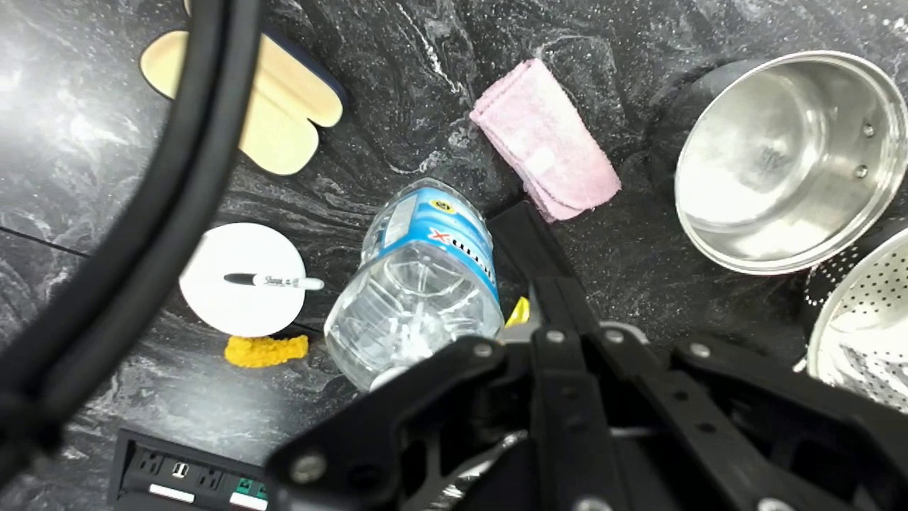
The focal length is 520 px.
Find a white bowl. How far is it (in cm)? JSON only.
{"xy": [241, 313], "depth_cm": 52.3}
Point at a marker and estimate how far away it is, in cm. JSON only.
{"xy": [273, 279], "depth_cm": 49.8}
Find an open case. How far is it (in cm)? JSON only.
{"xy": [284, 123], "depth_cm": 47.3}
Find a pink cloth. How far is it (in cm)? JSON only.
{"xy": [546, 143], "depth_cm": 47.4}
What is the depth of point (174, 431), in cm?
63.4
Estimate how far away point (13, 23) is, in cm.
45.2
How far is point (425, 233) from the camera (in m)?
0.373
